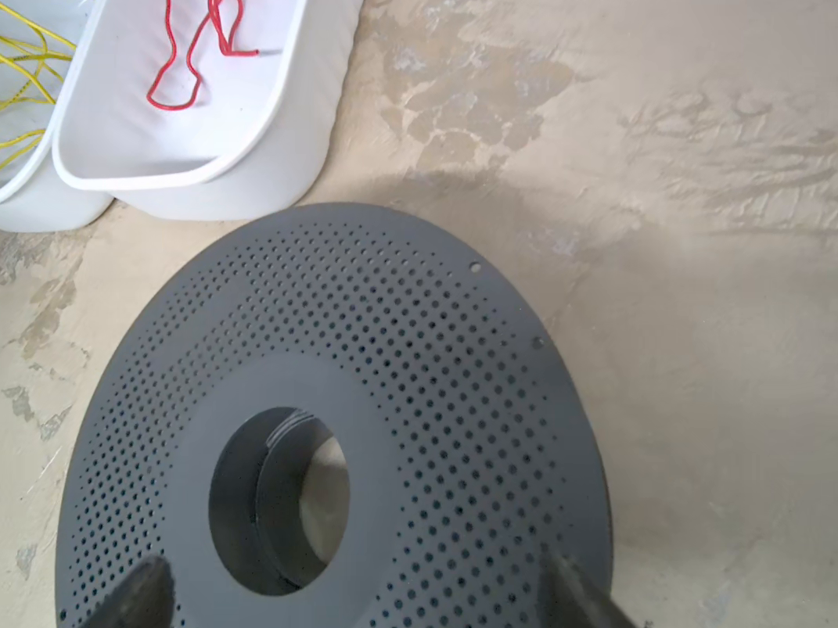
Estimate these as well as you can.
(1) From the white tub at 225,159, is the gripper toward the right or left edge of the image? Format: JSON
Solution: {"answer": "right"}
(2) Gripper fingertips to the dark grey perforated spool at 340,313, straight line: at most 4 cm? Format: JSON
Solution: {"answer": false}
(3) Which direction in the image, down or up, should the dark grey perforated spool be moved toward the white tub at 225,159? Format: JSON
Solution: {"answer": "up"}
